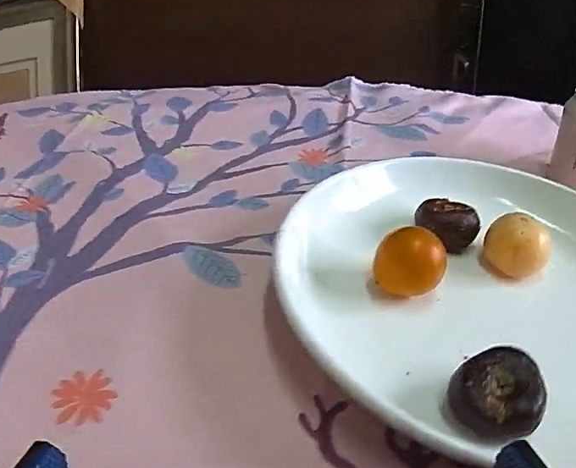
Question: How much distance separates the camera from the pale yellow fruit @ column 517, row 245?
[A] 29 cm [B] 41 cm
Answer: [A]

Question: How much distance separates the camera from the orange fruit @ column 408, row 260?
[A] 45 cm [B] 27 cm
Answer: [B]

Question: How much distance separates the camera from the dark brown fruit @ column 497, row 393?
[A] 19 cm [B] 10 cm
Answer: [A]

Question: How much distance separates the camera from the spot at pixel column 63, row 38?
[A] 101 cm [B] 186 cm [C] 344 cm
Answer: [A]

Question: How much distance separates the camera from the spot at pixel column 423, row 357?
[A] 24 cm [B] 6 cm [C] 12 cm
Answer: [A]

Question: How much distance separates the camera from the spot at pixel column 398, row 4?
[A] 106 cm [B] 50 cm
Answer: [A]

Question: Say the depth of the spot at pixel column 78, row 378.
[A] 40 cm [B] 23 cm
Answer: [B]

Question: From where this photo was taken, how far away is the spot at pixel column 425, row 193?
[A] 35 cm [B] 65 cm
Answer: [A]

